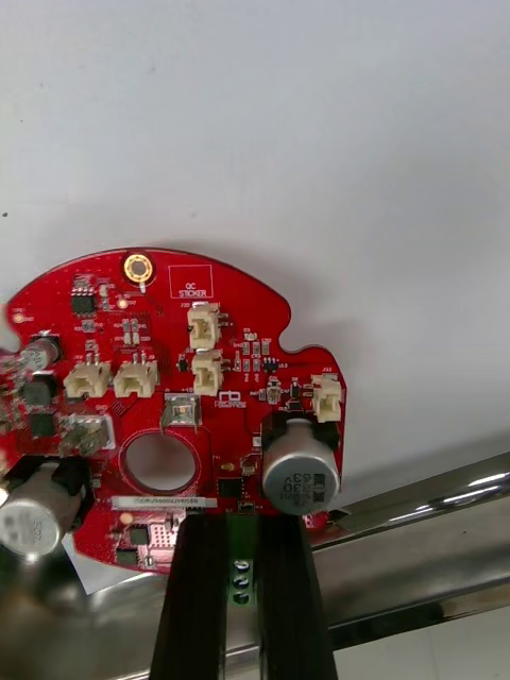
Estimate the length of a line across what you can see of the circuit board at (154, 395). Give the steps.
Real span ≈ 6.8 cm
Edge pixels: (44, 455), (287, 325)
Apparent span = √((287 − 44)² + (455 − 325)²) = 276 px
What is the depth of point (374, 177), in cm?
10.3
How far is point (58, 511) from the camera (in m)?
0.088
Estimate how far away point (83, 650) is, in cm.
12.7
